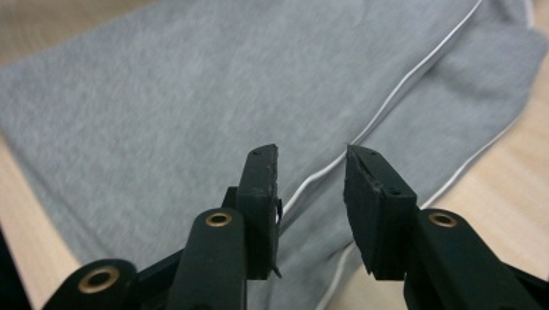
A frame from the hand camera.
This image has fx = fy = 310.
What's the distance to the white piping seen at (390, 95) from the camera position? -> Around 18.9 cm.
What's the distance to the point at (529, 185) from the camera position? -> Around 16.4 cm.
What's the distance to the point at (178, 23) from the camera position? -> Around 23.6 cm.
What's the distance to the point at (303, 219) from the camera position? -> Around 15.8 cm.
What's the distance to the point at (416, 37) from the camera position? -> Around 20.9 cm.
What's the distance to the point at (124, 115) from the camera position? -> Around 19.3 cm.
